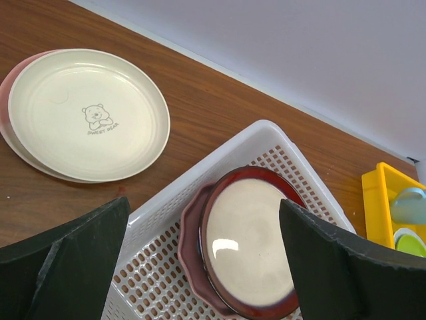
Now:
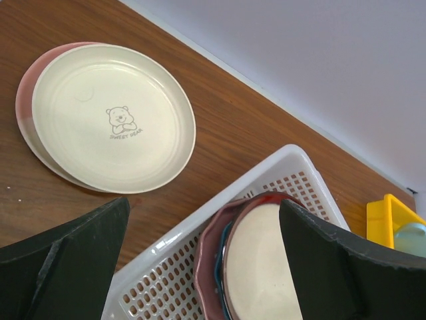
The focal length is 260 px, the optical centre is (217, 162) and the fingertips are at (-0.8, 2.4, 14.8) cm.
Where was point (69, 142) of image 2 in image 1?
[48, 141]
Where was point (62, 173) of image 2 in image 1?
[44, 168]
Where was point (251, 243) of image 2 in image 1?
[230, 216]
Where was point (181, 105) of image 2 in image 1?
[154, 98]
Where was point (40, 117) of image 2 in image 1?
[18, 121]
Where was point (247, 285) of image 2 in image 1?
[231, 257]
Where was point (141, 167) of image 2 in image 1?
[119, 157]
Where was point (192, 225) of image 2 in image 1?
[166, 205]
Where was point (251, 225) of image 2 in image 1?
[229, 200]
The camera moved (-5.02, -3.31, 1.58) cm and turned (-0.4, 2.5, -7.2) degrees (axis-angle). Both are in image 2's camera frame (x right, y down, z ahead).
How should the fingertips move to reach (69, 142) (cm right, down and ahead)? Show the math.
In image 1: (48, 141)
Lens distortion: small
Corrected for the turn = (48, 141) rotated by (0.4, -2.5, 7.2) degrees = (36, 116)
Disparity in x = 36 - 69 = -33 px
Pixels from centre = 36 - 217 = -181 px
Depth = (focal length × move right - pixels from centre × move ahead) / disparity = (260 × (-5.02) - (-181) × 1.58) / (-33) = (-1305.2 - (-285.98)) / (-33) = -1019.22 / (-33) = 30.9 cm
Right of the camera ≈ -17.8 cm
Down from the camera ≈ -2.3 cm
From the fingertips = (right, down, depth) - fingertips = (-17.8, -2.3, 30.9) - (-0.8, 2.4, 14.8) = (-17.0, -4.7, 16.1) cm
Would the fingertips close on that exact spot? no
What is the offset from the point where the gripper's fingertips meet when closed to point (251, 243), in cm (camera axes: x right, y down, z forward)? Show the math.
In image 1: (230, 216)
Lens distortion: small
Corrected for the turn = (230, 216) rotated by (0.4, -2.5, 7.2) degrees = (212, 215)
Disparity in x = 212 - 251 = -39 px
Pixels from centre = 212 - 217 = -5 px
Depth = (focal length × move right - pixels from centre × move ahead) / disparity = (260 × (-5.02) - (-5) × 1.58) / (-39) = (-1305.2 - (-7.9)) / (-39) = -1297.3 / (-39) = 33.3 cm
Right of the camera = (x - centre x) × depth / focal length = (251 - 217) × 33.3 / 260 = 4.4 cm
Down from the camera = (y - centre y) × depth / focal length = (243 - 162) × 33.3 / 260 = 10.4 cm
From the fingertips = (right, down, depth) - fingertips = (4.4, 10.4, 33.3) - (-0.8, 2.4, 14.8) = (5.2, 8.0, 18.5) cm
Would the fingertips close on that exact spot? no
